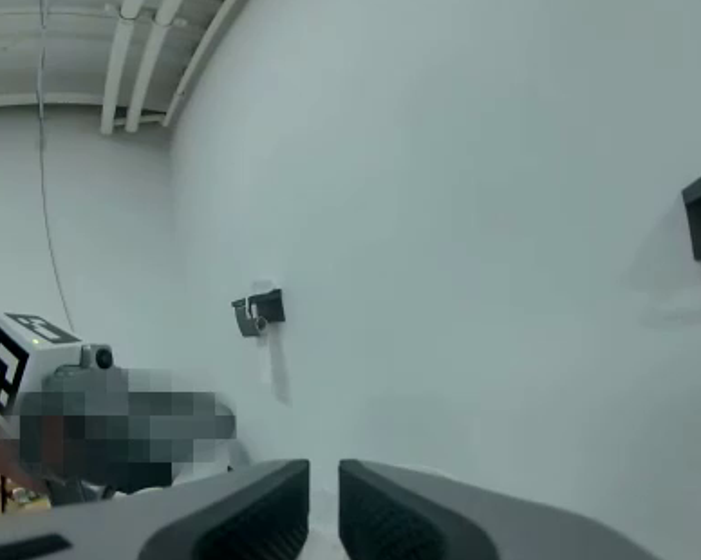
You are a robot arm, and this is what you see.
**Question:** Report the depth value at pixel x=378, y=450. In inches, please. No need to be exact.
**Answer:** 25 in

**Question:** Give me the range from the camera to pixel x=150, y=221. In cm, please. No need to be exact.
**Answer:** 159 cm

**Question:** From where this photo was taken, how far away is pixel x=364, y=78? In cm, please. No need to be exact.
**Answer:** 64 cm

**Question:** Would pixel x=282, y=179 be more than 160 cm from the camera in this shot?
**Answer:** no

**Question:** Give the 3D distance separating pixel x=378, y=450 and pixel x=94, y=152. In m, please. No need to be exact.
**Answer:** 2.45 m

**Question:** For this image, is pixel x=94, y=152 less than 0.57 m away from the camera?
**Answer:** no

